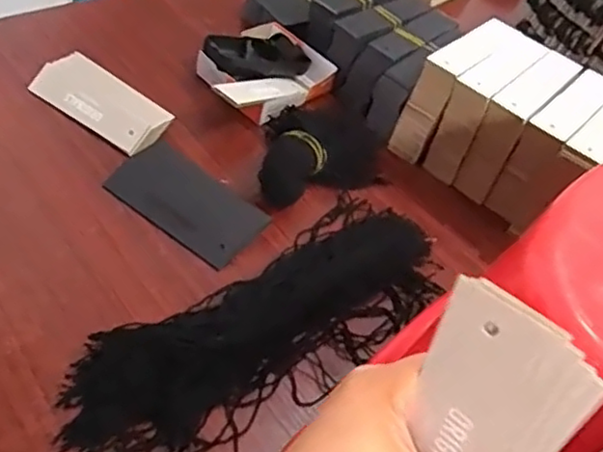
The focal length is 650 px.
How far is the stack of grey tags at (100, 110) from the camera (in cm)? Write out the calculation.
Edges: (45, 65), (157, 139)
Real size ≈ 12.7 cm
Size in the image = √((157 − 45)² + (139 − 65)²) = 134 px
Depth = focal length × real size ÷ size in the image = 650 × 12.7 ÷ 134 = 61.6 cm
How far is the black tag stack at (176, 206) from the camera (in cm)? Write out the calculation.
Edges: (126, 159), (246, 246)
Real size ≈ 12.7 cm
Size in the image = √((246 − 126)² + (246 − 159)²) = 148 px
Depth = focal length × real size ÷ size in the image = 650 × 12.7 ÷ 148 = 55.8 cm
